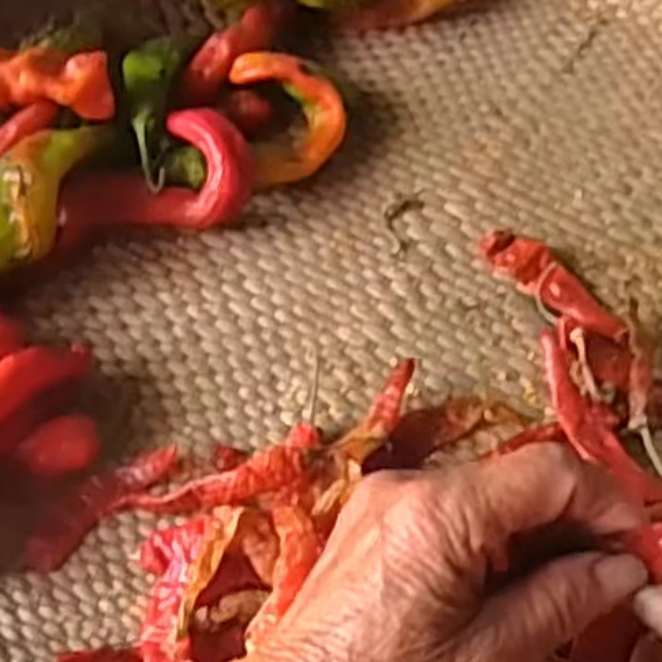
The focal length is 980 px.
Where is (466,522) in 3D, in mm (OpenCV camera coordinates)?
(35, 50, 255)

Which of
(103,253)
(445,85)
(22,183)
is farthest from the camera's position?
(445,85)

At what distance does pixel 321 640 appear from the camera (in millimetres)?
252

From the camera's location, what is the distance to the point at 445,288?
47.6cm

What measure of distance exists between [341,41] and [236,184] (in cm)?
16.0

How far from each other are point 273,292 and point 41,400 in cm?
12.2

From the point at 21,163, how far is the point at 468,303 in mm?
218

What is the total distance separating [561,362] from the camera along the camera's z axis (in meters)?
0.441

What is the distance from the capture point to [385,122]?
543 mm

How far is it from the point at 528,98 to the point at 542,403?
0.660ft

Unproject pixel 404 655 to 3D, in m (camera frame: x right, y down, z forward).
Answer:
(0.019, 0.083, 0.246)

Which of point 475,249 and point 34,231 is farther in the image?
point 475,249

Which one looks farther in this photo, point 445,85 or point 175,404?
point 445,85

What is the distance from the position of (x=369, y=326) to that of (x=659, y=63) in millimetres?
262

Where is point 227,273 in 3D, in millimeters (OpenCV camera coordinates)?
(-51, -28, 480)

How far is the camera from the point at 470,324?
18.31 inches

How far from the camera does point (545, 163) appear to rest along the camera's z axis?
1.748 ft

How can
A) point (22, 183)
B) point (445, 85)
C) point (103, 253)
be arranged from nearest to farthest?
1. point (22, 183)
2. point (103, 253)
3. point (445, 85)

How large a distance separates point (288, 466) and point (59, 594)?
0.109m

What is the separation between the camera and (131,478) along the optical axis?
0.414 meters

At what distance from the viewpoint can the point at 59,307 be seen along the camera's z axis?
0.466m

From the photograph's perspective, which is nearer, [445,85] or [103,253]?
[103,253]

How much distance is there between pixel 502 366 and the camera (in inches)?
17.89
